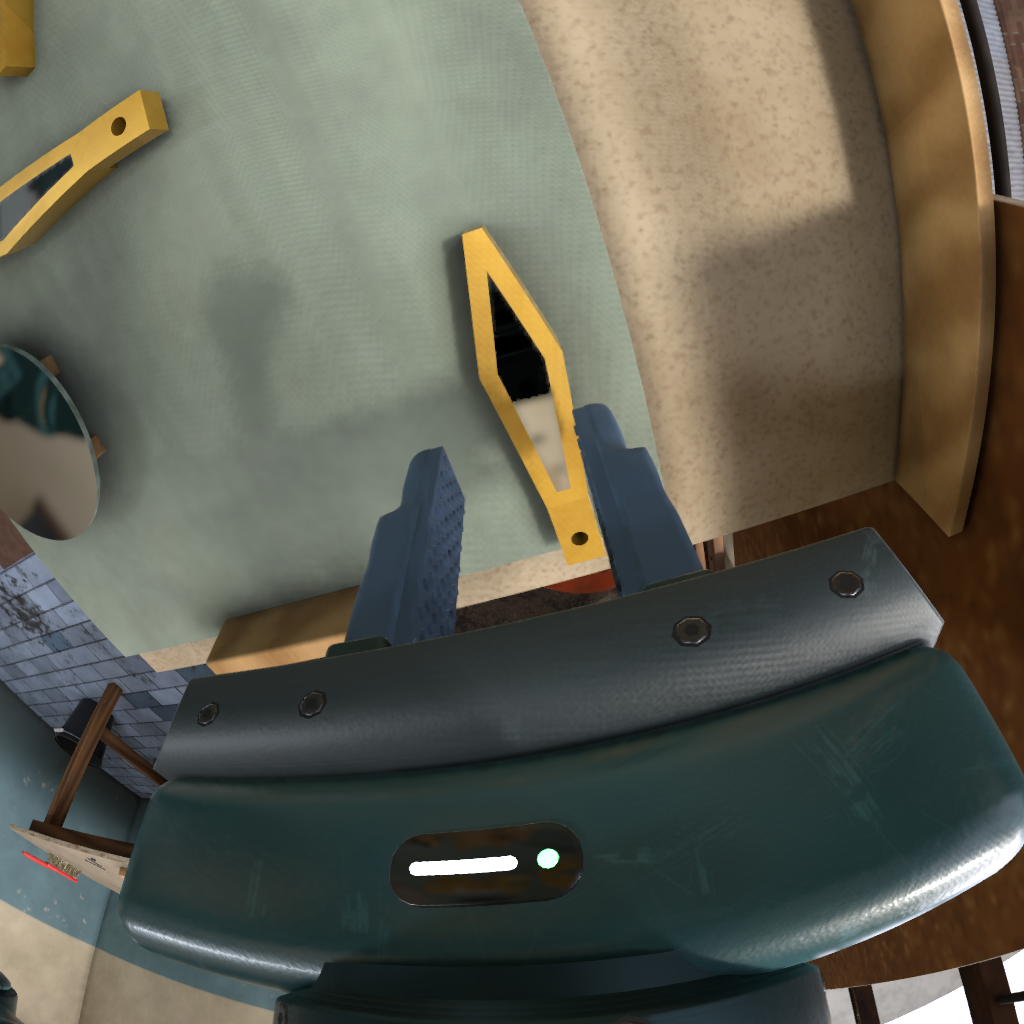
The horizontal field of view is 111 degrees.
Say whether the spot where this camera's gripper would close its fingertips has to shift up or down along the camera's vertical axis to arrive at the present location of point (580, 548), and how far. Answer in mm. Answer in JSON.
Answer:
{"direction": "down", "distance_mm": 31}

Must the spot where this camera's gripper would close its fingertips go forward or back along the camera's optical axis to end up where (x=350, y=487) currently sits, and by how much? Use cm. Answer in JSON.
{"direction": "forward", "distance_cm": 5.8}

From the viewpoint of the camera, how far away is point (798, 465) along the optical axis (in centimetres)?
22.2

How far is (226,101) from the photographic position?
0.120m

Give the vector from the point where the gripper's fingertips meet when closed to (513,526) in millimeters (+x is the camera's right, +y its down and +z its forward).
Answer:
(-1, 22, 71)

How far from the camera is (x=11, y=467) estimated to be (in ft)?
0.564

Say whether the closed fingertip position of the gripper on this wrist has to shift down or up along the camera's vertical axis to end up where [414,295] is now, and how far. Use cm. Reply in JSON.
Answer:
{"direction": "up", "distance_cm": 5.7}

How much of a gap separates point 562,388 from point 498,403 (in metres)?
0.022

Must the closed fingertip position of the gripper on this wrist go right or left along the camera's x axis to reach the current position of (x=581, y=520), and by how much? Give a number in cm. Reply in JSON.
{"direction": "right", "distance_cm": 2.5}

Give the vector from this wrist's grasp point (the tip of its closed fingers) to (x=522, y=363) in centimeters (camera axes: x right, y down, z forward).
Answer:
(0.2, -3.1, 1.2)

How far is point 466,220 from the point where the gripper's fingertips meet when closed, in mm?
80

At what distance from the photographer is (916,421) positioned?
193 mm

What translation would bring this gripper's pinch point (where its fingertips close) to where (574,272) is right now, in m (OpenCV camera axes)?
(0.020, -0.064, 0.012)

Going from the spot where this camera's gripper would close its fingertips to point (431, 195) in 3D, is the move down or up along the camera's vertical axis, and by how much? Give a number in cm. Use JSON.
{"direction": "up", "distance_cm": 8.6}

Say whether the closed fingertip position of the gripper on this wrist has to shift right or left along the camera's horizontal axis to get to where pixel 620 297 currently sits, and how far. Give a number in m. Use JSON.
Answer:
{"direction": "right", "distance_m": 0.039}

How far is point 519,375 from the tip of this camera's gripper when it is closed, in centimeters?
3.1

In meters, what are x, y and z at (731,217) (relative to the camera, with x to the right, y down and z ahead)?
(0.080, -0.108, 0.160)

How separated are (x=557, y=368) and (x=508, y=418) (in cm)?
2.4

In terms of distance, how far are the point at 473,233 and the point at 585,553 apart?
0.127 metres

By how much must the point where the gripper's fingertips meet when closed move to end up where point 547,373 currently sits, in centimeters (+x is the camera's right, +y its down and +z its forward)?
(1.0, -2.8, 1.4)
